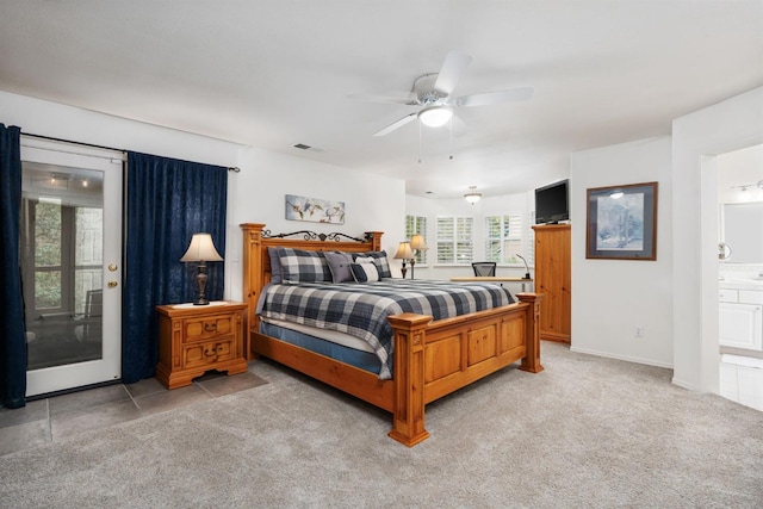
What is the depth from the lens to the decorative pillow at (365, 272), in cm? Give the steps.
Edge pixels: (351, 273), (379, 273)
Physical size across the view ~ 34.1 cm
Size in pixels = 379 - 351 = 28 px
Focal length ~ 360 px
Depth = focal length * physical size / size in pixels = 360 * 34.1 / 28 = 438.4 cm
